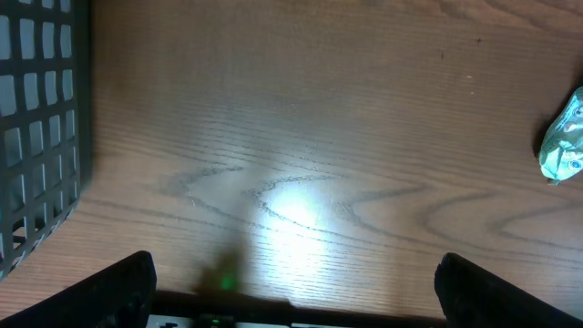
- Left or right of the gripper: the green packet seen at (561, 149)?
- The green packet seen at (561, 149)? right.
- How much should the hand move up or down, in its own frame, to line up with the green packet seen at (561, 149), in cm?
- The gripper should go 4.6 cm down.
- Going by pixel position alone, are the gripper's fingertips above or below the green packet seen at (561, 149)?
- The gripper's fingertips appear below the green packet seen at (561, 149) in the image.
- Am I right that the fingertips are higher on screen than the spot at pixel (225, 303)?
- Yes.
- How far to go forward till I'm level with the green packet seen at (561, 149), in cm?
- 20.6 cm along the approach axis.
